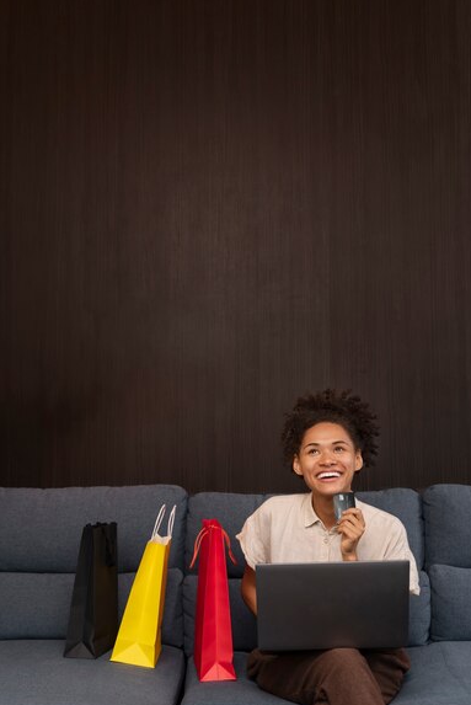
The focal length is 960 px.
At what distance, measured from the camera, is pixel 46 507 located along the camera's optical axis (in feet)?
9.53

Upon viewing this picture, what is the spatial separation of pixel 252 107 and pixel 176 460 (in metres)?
1.37

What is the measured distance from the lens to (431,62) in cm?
367

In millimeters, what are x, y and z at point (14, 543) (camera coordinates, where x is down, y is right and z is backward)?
(566, -657, -2852)

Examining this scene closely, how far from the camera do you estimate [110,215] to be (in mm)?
3615

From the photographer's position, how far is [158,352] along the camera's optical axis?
3.56 metres

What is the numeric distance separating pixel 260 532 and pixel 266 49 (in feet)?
6.41

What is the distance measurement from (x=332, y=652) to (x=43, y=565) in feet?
3.31

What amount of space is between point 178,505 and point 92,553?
39 cm

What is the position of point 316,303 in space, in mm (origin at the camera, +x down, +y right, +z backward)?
(-183, 302, -3563)

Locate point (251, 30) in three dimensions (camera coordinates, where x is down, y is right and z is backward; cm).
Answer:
(-125, 6, -369)

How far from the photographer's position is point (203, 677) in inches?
96.4

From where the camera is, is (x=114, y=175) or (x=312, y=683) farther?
(x=114, y=175)

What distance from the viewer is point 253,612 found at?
2569mm

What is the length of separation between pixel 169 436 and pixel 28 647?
1058mm

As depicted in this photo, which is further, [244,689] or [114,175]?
[114,175]

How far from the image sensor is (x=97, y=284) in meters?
3.59

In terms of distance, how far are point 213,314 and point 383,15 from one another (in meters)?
1.34

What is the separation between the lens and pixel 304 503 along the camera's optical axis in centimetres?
266

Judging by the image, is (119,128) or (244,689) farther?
(119,128)

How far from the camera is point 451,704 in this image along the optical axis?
2.22 m
